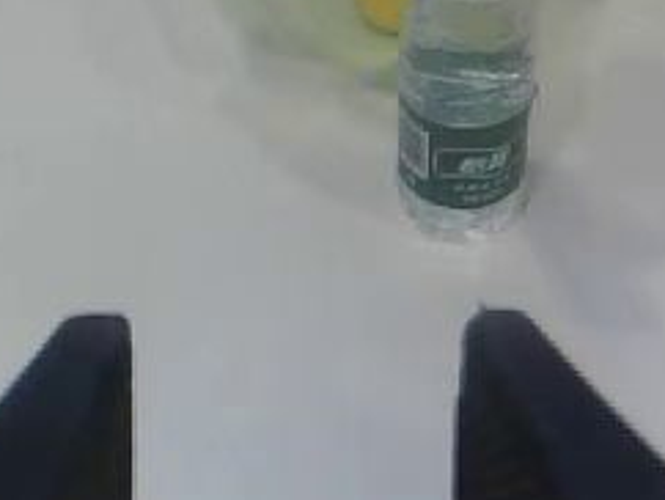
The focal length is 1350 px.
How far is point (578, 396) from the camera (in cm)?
10.2
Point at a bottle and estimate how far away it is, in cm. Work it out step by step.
Position in the image: (465, 31)
Opposite edges: (402, 63), (531, 63)
Size in the image = 531 − 402 = 129 px
Actual size ≈ 5.3 cm
Distance from the camera = focal length × actual size ÷ size in the image = 1350 × 5.3 ÷ 129 = 55.5 cm
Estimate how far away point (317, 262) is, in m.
0.624
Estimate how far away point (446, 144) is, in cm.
57.7
